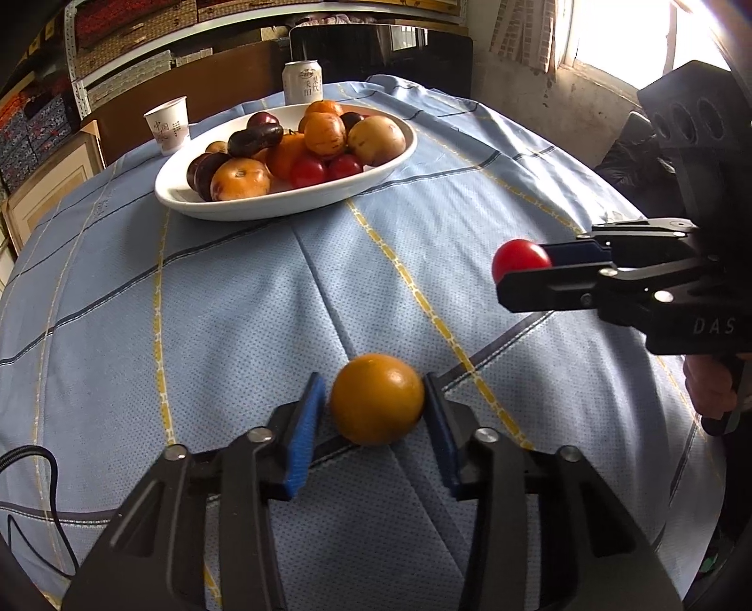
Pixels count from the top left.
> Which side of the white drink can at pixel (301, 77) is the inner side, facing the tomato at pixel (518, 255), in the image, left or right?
right
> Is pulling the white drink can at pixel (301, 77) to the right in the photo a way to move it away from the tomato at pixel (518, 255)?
no
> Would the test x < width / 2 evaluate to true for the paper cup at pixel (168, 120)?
yes
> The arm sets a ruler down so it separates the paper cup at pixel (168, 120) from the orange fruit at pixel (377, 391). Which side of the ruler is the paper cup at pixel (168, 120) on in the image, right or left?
left
